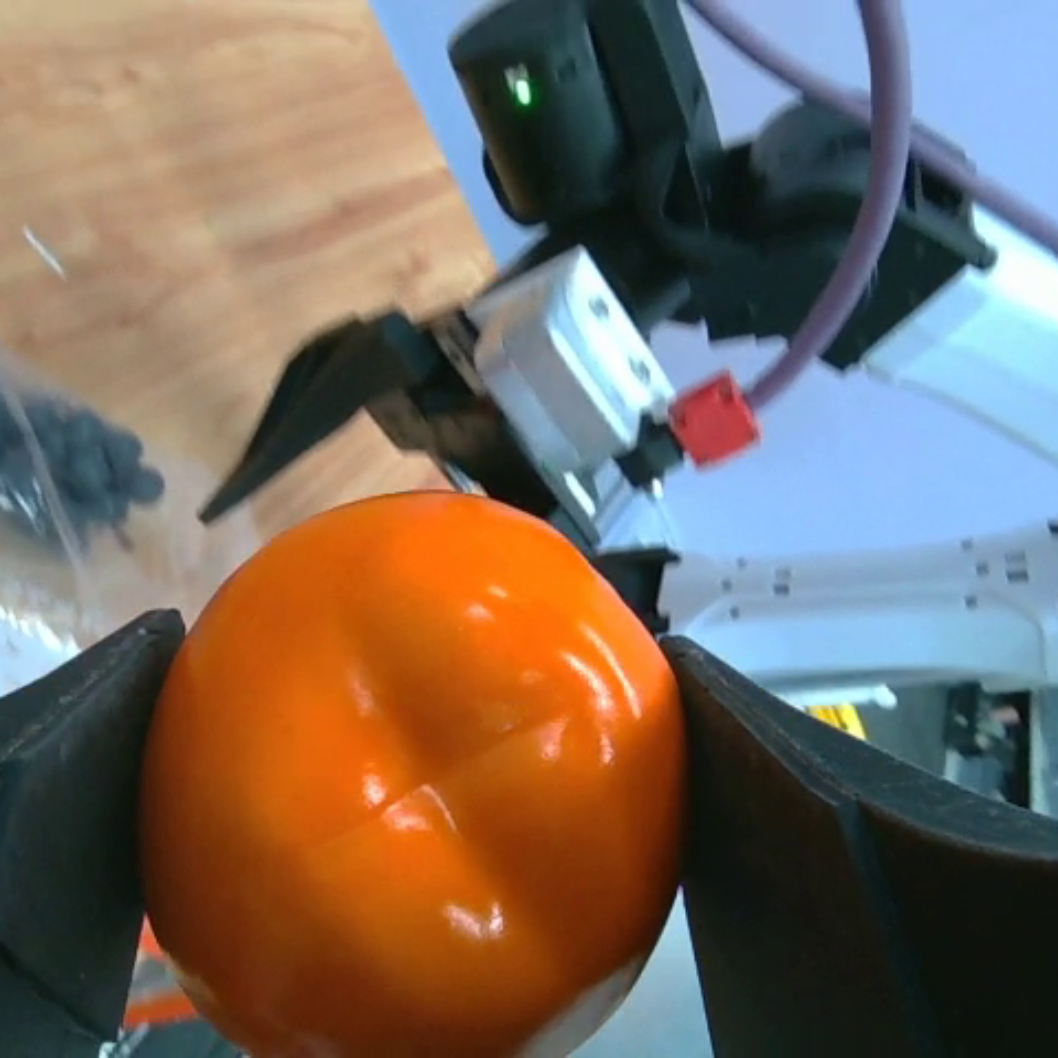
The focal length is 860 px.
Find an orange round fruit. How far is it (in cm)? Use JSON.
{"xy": [415, 770], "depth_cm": 10.5}
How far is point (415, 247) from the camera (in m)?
0.64
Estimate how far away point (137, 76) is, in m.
0.48
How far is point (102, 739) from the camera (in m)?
0.11
